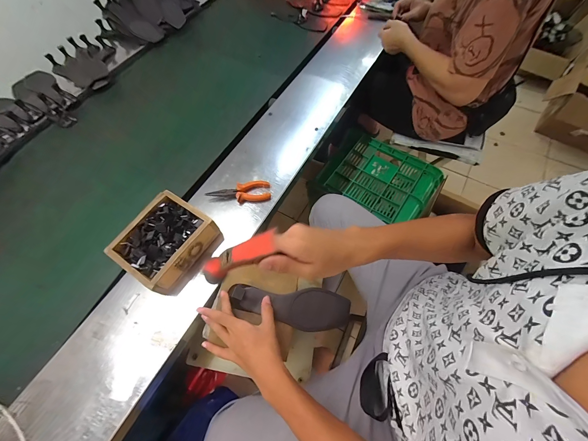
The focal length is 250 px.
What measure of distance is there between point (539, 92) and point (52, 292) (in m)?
2.73

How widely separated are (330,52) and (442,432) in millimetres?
992

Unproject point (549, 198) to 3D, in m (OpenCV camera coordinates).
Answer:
(0.263, -0.022, 0.260)

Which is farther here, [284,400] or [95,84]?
[95,84]

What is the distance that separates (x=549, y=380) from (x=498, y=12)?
0.72 meters

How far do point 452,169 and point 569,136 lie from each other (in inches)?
28.86

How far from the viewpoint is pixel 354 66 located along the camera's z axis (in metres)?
0.85

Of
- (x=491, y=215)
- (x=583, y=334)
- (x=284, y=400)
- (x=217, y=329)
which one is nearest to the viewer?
(x=583, y=334)

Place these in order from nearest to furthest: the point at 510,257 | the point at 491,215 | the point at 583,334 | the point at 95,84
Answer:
the point at 583,334
the point at 510,257
the point at 491,215
the point at 95,84

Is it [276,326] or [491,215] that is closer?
[491,215]

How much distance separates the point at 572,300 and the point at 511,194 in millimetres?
186

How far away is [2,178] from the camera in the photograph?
691 millimetres

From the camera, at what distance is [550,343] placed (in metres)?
0.17

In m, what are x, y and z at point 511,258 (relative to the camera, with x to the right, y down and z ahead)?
(0.240, 0.042, 0.277)

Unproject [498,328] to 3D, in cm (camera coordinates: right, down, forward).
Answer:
(18.1, 9.5, 22.3)

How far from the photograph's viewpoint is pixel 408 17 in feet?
2.65

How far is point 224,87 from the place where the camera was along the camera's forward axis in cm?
98.6

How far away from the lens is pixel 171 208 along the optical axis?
0.57 metres

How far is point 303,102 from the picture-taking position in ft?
2.56

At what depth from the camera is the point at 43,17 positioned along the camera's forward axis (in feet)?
4.74

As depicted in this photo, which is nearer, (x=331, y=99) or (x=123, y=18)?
(x=331, y=99)

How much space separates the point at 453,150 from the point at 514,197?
71.9cm

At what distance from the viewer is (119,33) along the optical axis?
37.51 inches
